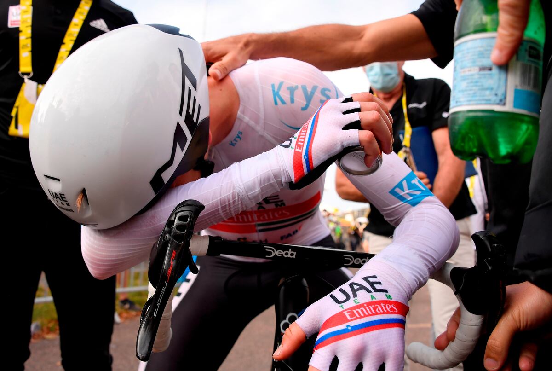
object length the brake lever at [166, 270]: 19.9 cm
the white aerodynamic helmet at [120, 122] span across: 21.7 cm
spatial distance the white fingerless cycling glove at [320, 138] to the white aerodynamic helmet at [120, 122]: 25.5 cm
